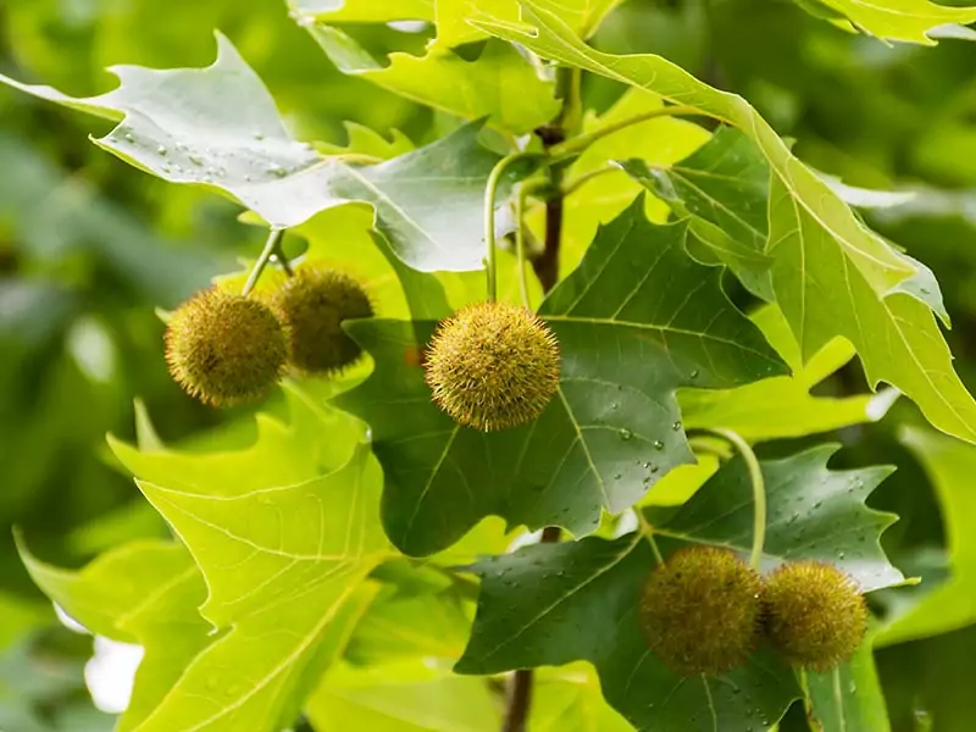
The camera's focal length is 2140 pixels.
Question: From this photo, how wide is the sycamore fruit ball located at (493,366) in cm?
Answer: It's about 2.8 centimeters across.

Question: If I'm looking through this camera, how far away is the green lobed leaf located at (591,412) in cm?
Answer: It's 45.6 centimeters away.

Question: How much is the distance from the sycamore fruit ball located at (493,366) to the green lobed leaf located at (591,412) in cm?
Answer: Somewhere around 3.5 centimeters.

